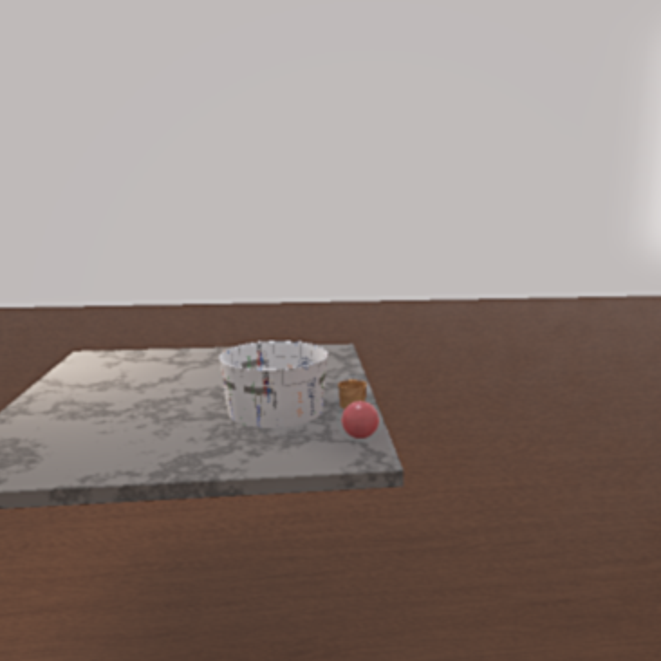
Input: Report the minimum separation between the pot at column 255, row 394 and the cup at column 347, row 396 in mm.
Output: 28 mm
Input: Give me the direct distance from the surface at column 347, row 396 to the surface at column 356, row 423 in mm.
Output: 170 mm
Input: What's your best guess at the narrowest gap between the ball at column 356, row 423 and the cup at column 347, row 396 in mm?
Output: 102 mm
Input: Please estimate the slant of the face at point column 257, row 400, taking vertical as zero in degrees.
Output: 6 deg
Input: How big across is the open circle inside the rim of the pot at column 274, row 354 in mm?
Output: 204 mm
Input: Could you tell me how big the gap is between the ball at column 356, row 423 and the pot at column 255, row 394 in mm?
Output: 89 mm
